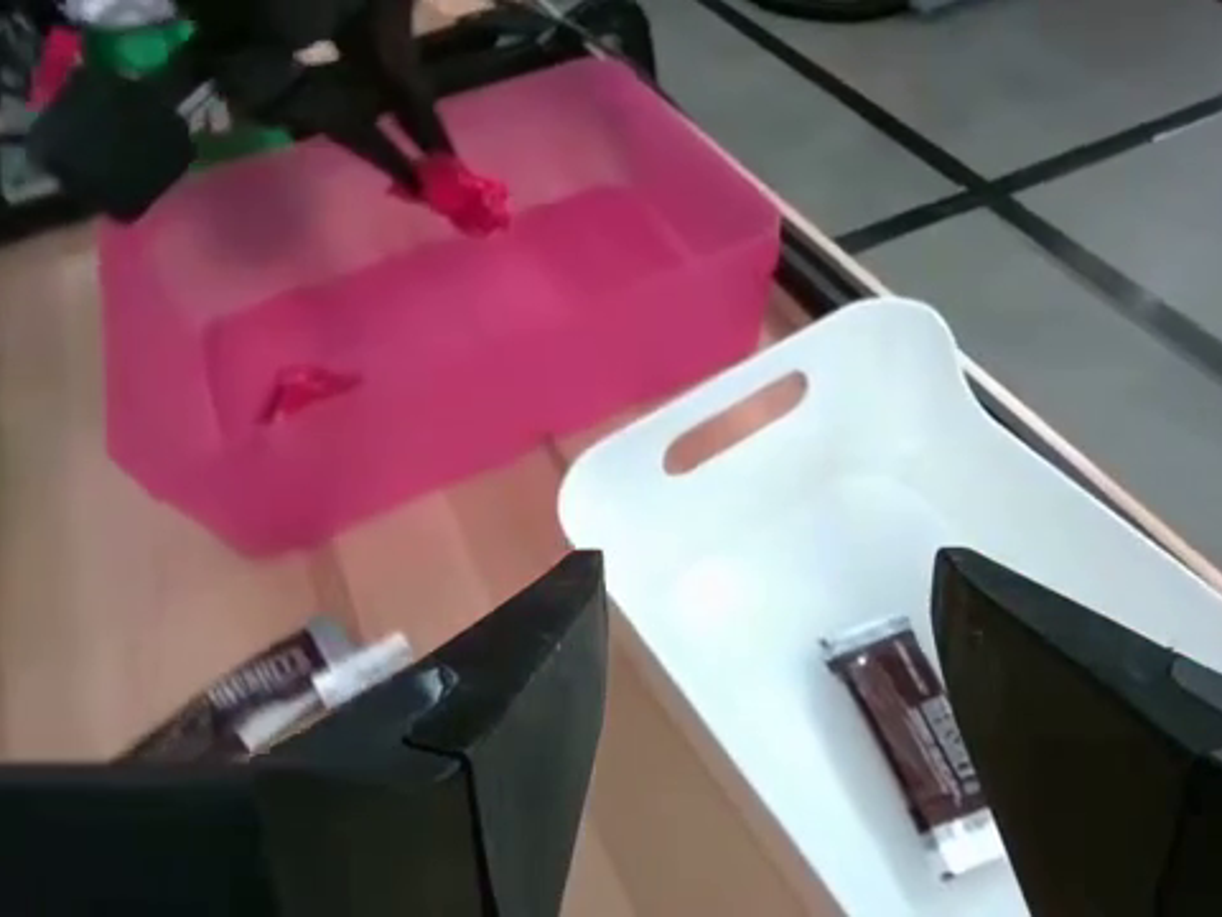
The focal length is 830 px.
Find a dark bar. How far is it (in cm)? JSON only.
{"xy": [915, 727], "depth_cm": 24.6}
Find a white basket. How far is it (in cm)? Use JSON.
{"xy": [1024, 523], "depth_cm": 26.8}
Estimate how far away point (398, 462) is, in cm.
31.0
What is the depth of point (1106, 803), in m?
0.070
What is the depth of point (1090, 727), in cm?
7.2
